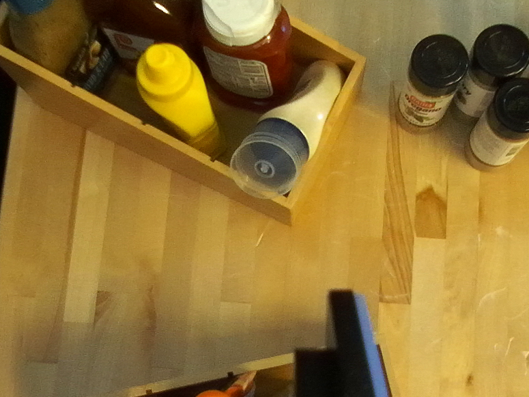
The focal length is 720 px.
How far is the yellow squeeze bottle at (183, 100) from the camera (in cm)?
54.0
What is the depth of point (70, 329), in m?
0.645
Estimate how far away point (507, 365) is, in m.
0.619
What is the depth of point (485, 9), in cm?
67.3
